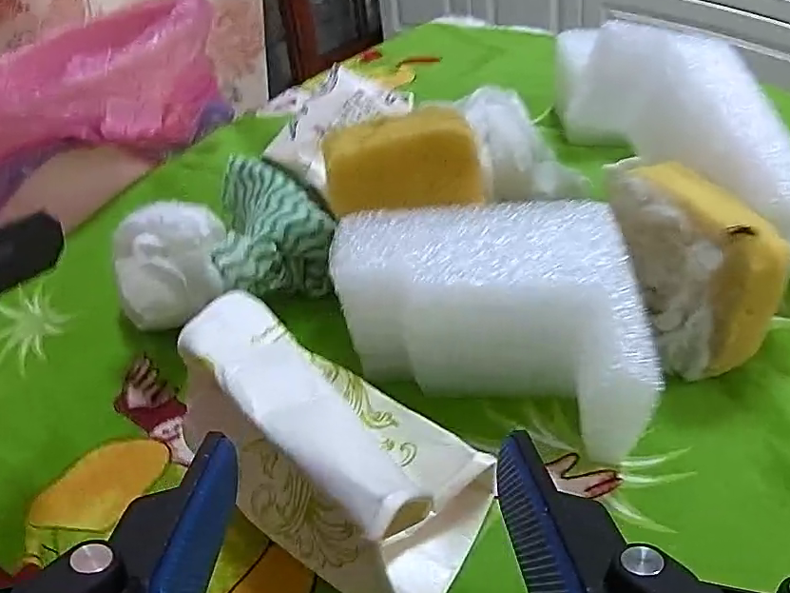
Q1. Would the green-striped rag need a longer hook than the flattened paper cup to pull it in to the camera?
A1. Yes

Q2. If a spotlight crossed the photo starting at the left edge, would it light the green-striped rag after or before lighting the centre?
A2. Before

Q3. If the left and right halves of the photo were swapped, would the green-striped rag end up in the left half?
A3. No

